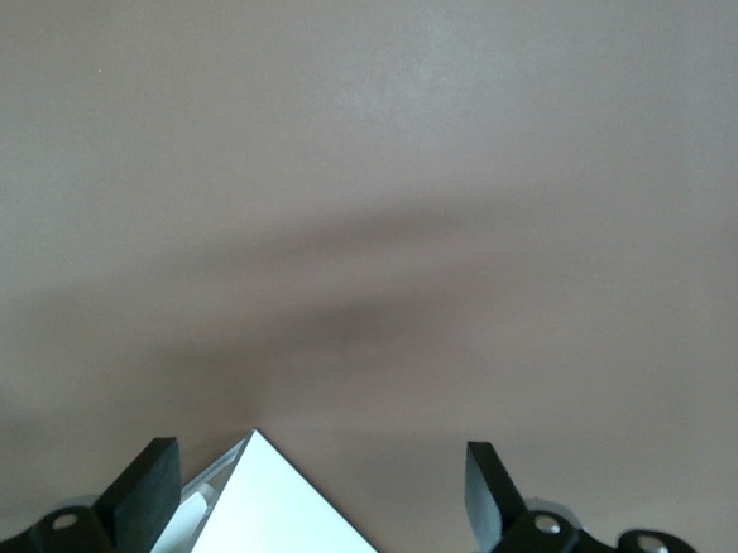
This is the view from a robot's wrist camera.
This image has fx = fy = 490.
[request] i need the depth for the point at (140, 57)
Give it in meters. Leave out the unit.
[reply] 0.377
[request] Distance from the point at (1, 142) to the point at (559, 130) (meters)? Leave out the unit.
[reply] 0.454
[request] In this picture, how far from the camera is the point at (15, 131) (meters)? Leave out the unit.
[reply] 0.399
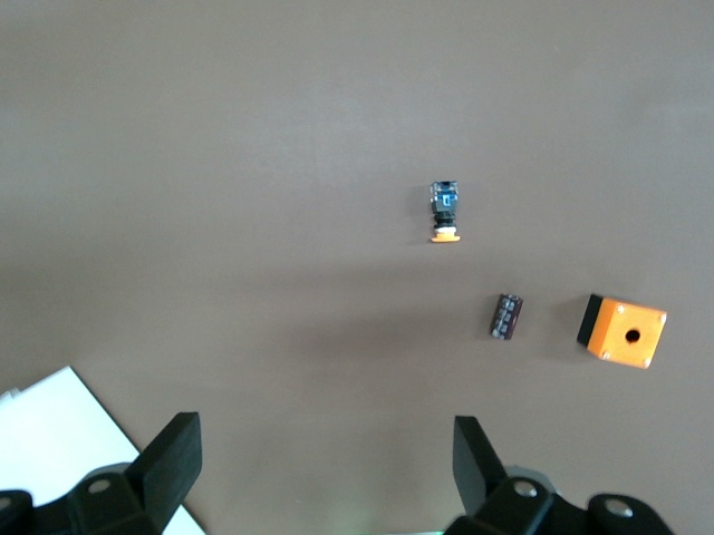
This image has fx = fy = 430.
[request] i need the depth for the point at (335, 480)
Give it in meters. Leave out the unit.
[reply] 0.671
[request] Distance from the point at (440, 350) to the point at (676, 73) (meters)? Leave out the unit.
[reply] 0.489
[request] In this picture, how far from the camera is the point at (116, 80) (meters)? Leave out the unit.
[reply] 0.569
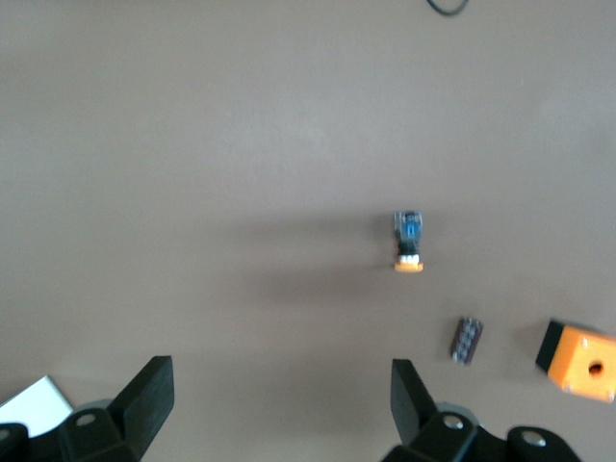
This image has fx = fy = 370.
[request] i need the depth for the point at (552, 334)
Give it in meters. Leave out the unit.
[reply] 0.533
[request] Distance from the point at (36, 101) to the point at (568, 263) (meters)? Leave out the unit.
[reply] 0.785
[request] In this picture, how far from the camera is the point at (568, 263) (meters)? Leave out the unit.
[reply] 0.529
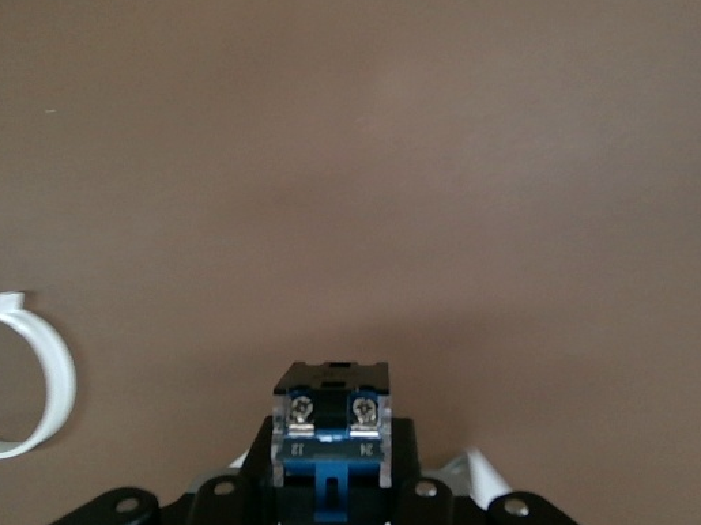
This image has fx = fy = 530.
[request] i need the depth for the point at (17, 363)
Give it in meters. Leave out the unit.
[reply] 0.590
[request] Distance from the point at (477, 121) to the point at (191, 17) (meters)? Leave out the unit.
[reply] 0.304
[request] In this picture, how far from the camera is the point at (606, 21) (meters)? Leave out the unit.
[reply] 0.459
